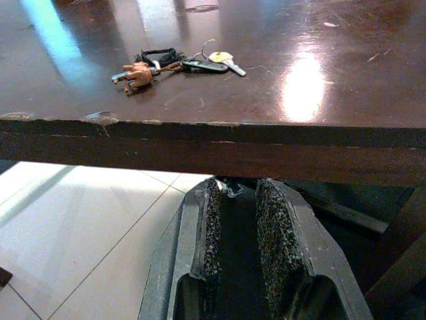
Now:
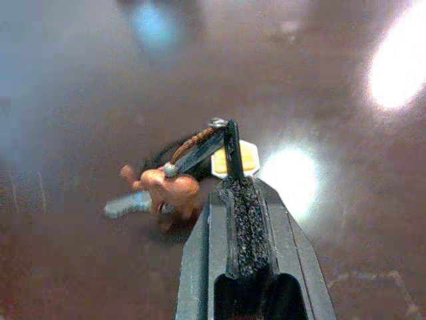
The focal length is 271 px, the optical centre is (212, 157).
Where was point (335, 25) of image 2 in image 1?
[228, 9]
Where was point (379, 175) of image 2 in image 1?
[250, 46]
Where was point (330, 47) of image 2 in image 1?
[226, 16]
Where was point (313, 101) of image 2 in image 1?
[220, 32]
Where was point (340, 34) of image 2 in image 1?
[231, 12]
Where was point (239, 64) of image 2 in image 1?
[178, 27]
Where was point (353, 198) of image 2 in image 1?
[240, 52]
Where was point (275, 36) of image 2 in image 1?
[196, 16]
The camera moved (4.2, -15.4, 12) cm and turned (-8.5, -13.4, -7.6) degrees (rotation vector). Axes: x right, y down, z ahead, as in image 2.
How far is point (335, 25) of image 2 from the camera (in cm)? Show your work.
Match in image 1: (228, 9)
Lens distortion: small
Without the rotation = (228, 9) rotated by (8.5, 13.4, 7.6) degrees = (325, -50)
Parallax in y = -50 - 25 = -75 px
Pixels from centre = -50 - 157 = -207 px
Depth = (focal length × move down - pixels from centre × move ahead) / parallax = (271 × (-15.4) - (-207) × 12) / (-75) = (-4173.4 - (-2484)) / (-75) = -1689.4 / (-75) = 22.5 cm
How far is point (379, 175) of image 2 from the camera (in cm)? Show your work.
Match in image 1: (250, 46)
Lens distortion: small
Without the rotation = (250, 46) rotated by (8.5, 13.4, 7.6) degrees = (344, -3)
Parallax in y = -3 - 175 = -178 px
Pixels from centre = -3 - 157 = -160 px
Depth = (focal length × move down - pixels from centre × move ahead) / parallax = (271 × (-15.4) - (-160) × 12) / (-178) = (-4173.4 - (-1920)) / (-178) = -2253.4 / (-178) = 12.7 cm
